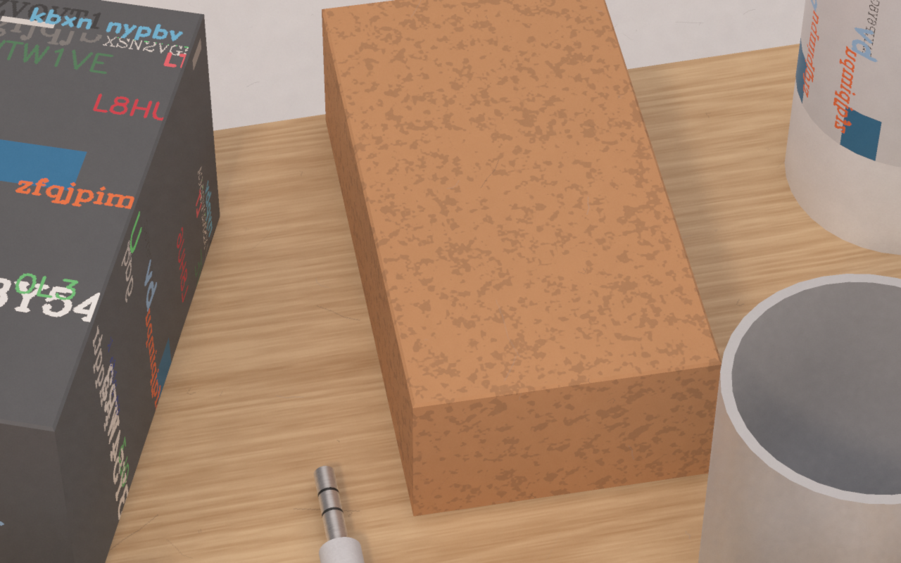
How much farther away does the spot at pixel x=217, y=115 sit than the box seen at x=515, y=251? A rough figure will do.
113 centimeters
How much farther away does the spot at pixel x=313, y=112 sit than the spot at pixel x=12, y=165? A rough figure will do.
117 centimeters
How much farther away does the spot at pixel x=761, y=67 sit than the plug seen at x=334, y=521? A rough figure will do.
14 centimeters
What's the distance from my viewpoint to the spot at pixel x=689, y=114? A rough figure will do.
99 centimeters
Depth estimate for the spot at pixel x=810, y=108, please. A rough figure will do.
93 centimeters
